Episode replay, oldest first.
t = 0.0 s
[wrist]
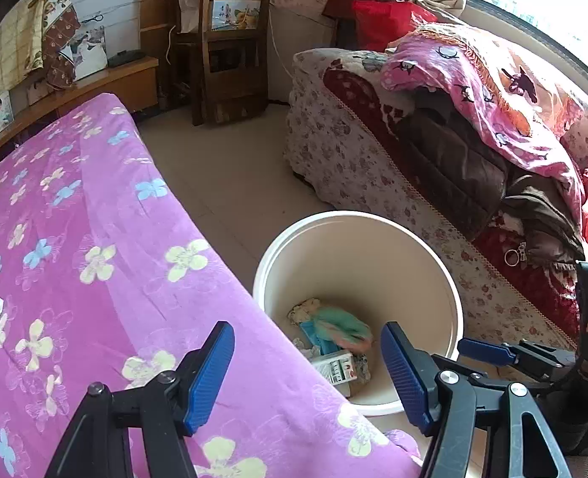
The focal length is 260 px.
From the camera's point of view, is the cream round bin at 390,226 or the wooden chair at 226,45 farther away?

The wooden chair

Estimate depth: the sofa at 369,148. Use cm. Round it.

Roughly 61 cm

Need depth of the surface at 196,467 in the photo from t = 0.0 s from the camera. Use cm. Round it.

Roughly 9 cm

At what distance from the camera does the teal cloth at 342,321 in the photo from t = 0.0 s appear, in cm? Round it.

Roughly 47 cm

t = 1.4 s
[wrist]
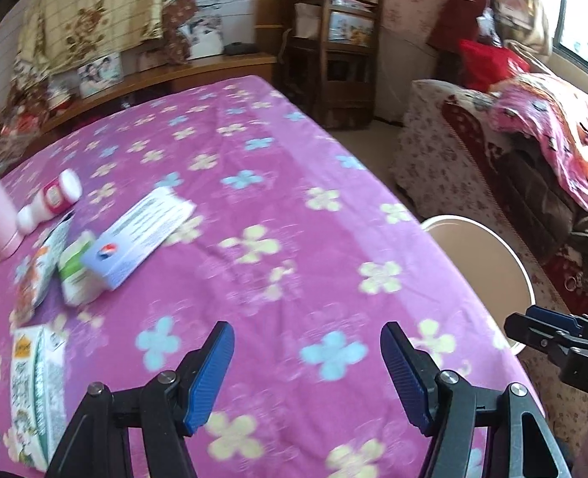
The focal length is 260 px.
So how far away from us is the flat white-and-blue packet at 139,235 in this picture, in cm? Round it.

Roughly 20 cm

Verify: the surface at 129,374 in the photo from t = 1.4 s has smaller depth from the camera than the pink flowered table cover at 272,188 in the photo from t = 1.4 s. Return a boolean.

True

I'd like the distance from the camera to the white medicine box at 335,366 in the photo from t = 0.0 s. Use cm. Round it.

Roughly 41 cm

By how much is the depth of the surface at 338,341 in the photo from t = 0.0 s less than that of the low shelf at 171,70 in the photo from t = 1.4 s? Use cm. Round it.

57 cm

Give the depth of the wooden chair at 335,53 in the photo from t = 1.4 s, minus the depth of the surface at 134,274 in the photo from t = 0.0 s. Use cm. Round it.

95 cm

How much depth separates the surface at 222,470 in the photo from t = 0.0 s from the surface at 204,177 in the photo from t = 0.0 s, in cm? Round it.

Roughly 86 cm

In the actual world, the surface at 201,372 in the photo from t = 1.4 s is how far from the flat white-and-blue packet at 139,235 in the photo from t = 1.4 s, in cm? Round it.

Roughly 16 cm

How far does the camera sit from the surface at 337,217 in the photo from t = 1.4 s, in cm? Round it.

Roughly 26 cm

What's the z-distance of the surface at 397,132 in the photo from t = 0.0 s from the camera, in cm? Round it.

Roughly 51 cm

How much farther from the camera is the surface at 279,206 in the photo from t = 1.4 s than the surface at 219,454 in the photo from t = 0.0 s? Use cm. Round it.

16 cm

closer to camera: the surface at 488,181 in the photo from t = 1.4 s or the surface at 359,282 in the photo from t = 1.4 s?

The surface at 359,282 in the photo from t = 1.4 s

